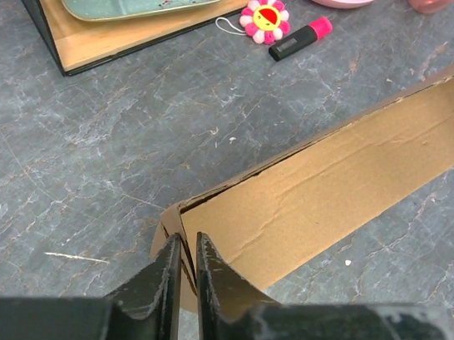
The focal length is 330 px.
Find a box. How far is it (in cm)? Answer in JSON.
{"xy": [281, 212], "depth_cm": 19.9}
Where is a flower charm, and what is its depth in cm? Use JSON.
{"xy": [264, 17], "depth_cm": 45.6}
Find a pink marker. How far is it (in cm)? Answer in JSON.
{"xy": [319, 28], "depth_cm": 46.5}
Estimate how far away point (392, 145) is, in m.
0.220
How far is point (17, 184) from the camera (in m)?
0.359
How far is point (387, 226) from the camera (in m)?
0.403
